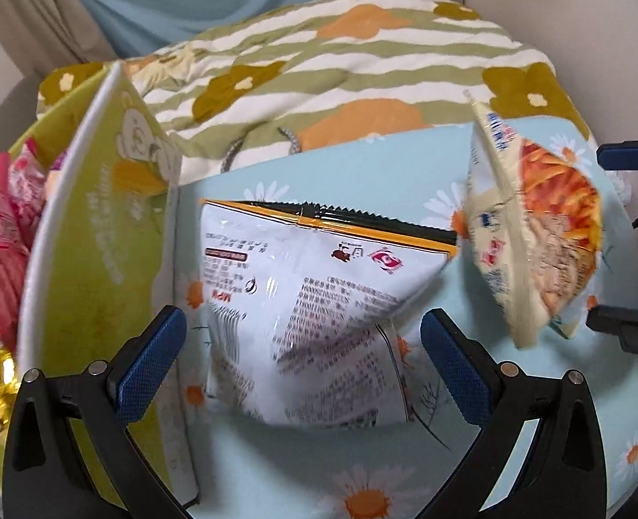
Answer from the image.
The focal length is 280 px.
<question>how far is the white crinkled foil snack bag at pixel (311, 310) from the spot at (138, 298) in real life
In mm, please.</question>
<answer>Approximately 110 millimetres.</answer>
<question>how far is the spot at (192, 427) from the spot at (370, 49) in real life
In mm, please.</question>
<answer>Approximately 747 millimetres.</answer>
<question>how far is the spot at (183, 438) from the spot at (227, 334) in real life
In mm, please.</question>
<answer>Approximately 110 millimetres.</answer>
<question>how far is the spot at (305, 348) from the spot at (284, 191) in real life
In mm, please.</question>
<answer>Approximately 132 millimetres.</answer>
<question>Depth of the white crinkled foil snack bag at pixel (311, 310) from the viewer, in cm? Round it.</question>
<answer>Approximately 9 centimetres.</answer>
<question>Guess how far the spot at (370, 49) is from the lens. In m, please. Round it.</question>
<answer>Approximately 0.52 metres.</answer>
